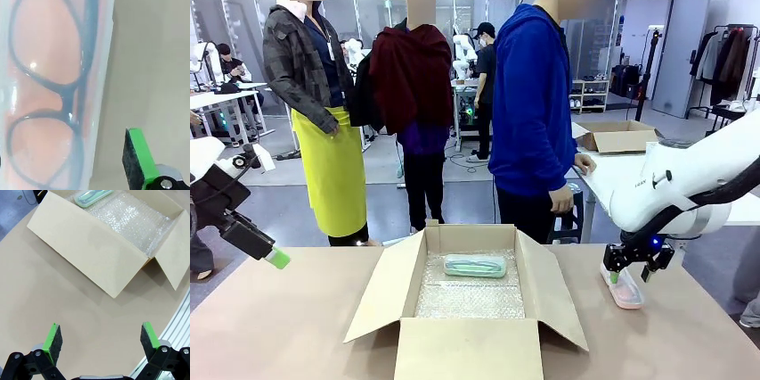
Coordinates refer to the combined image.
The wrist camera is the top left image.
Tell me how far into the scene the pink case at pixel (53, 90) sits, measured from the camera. 6.9 inches.
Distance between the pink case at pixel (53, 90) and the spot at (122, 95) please 1.9 inches.
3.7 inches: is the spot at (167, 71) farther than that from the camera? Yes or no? Yes.
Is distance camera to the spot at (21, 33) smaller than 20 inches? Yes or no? Yes.
